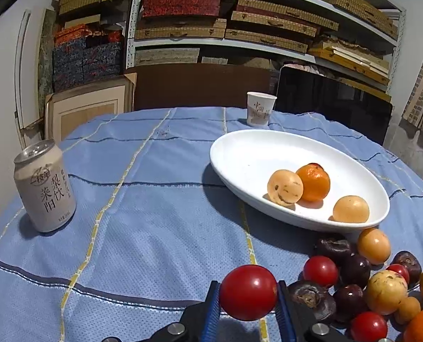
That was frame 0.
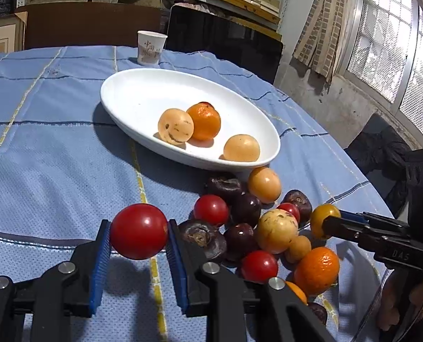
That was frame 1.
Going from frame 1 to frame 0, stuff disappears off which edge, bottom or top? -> bottom
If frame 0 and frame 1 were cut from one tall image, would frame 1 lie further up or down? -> down
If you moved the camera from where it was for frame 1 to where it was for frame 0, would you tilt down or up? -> up
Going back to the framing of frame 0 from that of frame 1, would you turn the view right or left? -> left
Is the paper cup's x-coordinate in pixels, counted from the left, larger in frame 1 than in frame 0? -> no
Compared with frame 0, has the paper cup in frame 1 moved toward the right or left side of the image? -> left
